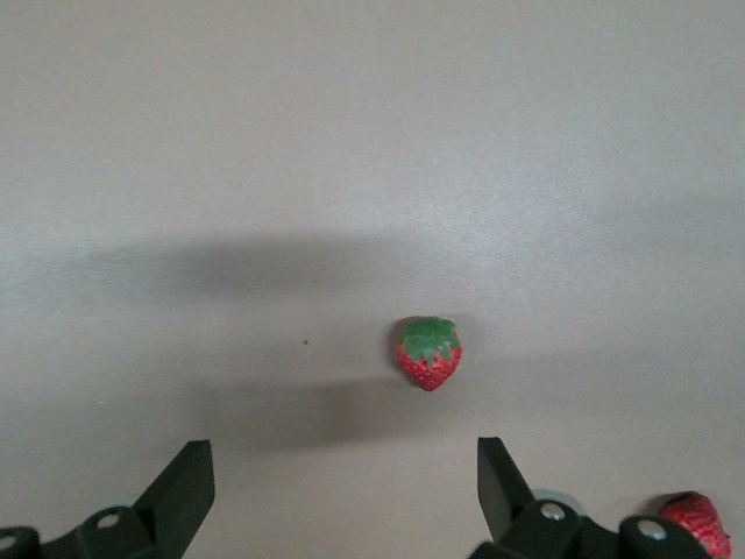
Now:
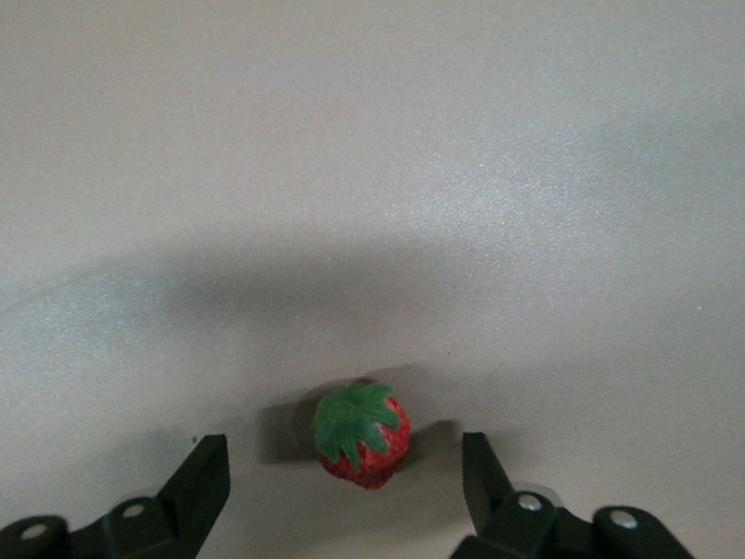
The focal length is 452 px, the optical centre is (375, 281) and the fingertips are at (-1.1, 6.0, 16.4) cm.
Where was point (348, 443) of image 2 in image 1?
[428, 351]
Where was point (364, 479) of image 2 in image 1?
[431, 378]
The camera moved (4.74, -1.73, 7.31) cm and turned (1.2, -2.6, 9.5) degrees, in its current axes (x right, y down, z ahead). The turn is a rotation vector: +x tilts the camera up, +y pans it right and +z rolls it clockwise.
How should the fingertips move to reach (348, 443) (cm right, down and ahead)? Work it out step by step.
Same point in image 1: (428, 351)
Lens distortion: small
Without the rotation = (428, 351) rotated by (-1.2, 2.6, -9.5) degrees = (461, 350)
Shift in x = 461 - 348 = 113 px
Pixels from centre = 461 - 375 = 86 px
Depth = (focal length * move right - pixels from centre * move ahead) / shift = (452 * 4.74 - 86 * 7.31) / 113 = (2142.48 - 628.66) / 113 = 1513.82 / 113 = 13.4 cm
Right of the camera = (x - centre x) * depth / focal length = (348 - 375) * 13.4 / 452 = -0.8 cm
Down from the camera = (y - centre y) * depth / focal length = (443 - 281) * 13.4 / 452 = 4.8 cm
Offset = (right, down, depth) - fingertips = (-0.8, 4.8, 13.4) - (-1.1, 6.0, 16.4) = (0.3, -1.2, -3.0) cm
Between the fingers? maybe
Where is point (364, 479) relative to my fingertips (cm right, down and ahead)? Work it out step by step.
Same point in image 1: (431, 378)
Lens distortion: small
Without the rotation = (431, 378) rotated by (-1.2, 2.6, -9.5) degrees = (468, 376)
Shift in x = 468 - 364 = 104 px
Pixels from centre = 468 - 375 = 93 px
Depth = (focal length * move right - pixels from centre * move ahead) / shift = (452 * 4.74 - 93 * 7.31) / 104 = (2142.48 - 679.83) / 104 = 1462.65 / 104 = 14.1 cm
Right of the camera = (x - centre x) * depth / focal length = (364 - 375) * 14.1 / 452 = -0.3 cm
Down from the camera = (y - centre y) * depth / focal length = (479 - 281) * 14.1 / 452 = 6.2 cm
Offset = (right, down, depth) - fingertips = (-0.3, 6.2, 14.1) - (-1.1, 6.0, 16.4) = (0.8, 0.2, -2.3) cm
Between the fingers? yes
